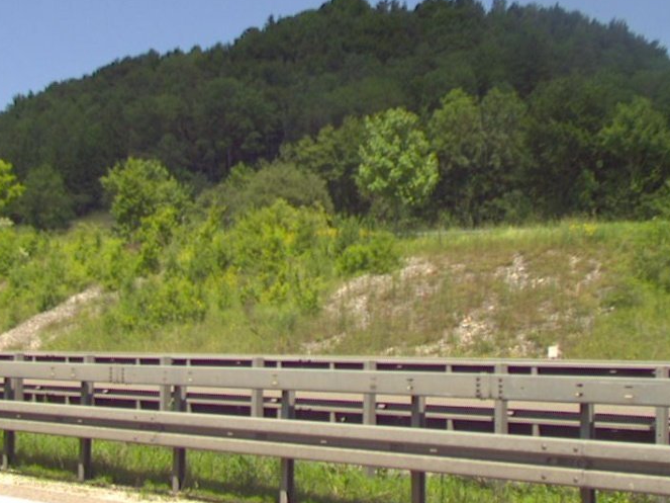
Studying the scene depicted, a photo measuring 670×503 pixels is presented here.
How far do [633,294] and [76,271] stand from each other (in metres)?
31.9

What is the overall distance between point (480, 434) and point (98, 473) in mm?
4020

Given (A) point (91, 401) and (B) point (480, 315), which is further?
(B) point (480, 315)

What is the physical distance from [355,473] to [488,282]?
28.8 metres

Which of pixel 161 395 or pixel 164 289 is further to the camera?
pixel 164 289

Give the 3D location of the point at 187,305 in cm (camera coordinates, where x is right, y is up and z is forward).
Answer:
(-625, -217, 4185)

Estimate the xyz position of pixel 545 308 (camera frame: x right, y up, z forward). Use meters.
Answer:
(6.87, -1.85, 34.24)

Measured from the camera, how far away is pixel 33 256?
203 ft

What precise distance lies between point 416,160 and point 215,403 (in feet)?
120

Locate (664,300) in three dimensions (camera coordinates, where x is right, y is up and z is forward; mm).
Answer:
(10015, -1505, 32219)

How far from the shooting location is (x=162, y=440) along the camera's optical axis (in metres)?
8.85

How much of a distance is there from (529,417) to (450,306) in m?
27.8

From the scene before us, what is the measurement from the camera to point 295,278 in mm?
40640

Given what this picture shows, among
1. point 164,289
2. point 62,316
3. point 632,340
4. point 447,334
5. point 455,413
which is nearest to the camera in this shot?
point 455,413

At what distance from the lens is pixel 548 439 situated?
27.5ft

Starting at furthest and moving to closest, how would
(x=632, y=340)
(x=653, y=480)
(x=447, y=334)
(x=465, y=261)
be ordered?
1. (x=465, y=261)
2. (x=447, y=334)
3. (x=632, y=340)
4. (x=653, y=480)

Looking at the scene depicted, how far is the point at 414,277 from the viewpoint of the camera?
1611 inches

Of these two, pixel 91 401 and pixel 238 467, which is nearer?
pixel 238 467

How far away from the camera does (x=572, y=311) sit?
33.3m

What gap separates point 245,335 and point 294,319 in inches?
90.5

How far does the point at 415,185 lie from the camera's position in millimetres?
45551

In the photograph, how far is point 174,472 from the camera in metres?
9.28

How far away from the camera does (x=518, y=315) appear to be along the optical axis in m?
34.3
